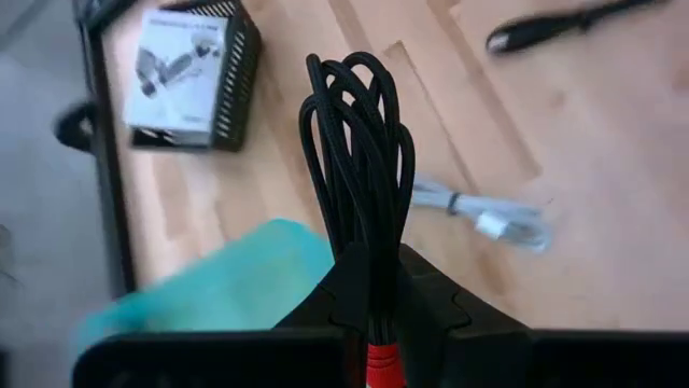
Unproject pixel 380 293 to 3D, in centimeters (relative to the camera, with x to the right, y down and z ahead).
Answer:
(0.9, 2.6, 9.4)

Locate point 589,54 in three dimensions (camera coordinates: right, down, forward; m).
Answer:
(0.174, -0.103, 0.248)

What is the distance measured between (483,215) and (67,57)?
0.680m

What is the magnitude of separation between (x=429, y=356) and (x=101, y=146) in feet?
1.605

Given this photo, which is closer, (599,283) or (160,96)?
(599,283)

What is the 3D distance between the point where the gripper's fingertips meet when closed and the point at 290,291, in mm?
219

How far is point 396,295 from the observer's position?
0.279ft

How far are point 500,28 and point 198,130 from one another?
10.72 inches

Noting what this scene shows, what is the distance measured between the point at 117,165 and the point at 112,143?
0.097 feet

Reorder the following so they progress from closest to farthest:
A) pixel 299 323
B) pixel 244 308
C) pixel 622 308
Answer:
pixel 299 323
pixel 622 308
pixel 244 308

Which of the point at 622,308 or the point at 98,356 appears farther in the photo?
the point at 622,308

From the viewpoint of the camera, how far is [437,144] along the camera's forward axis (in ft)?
0.920

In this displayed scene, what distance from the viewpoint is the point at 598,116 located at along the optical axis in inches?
9.45

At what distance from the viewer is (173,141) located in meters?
0.334

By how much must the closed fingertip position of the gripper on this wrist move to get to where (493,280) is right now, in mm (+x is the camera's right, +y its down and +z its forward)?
(95, 41, 140)

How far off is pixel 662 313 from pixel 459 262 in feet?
0.399

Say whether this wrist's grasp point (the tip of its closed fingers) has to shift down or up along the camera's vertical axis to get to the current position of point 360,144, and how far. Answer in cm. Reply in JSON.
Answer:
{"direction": "up", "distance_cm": 3.4}

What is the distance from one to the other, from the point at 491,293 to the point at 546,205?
7.4cm

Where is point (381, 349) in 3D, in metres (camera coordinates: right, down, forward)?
(0.010, 0.043, 0.099)

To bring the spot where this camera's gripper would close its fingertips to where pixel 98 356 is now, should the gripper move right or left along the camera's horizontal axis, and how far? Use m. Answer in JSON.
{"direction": "left", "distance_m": 0.036}

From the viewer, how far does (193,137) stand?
33.0 cm

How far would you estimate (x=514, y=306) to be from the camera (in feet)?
0.793

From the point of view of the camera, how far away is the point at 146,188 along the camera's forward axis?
1.329 feet

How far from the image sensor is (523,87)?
0.860 ft

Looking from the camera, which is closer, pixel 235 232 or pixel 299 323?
pixel 299 323

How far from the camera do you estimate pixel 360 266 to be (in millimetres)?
85

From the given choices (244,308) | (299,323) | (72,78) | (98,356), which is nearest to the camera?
(98,356)
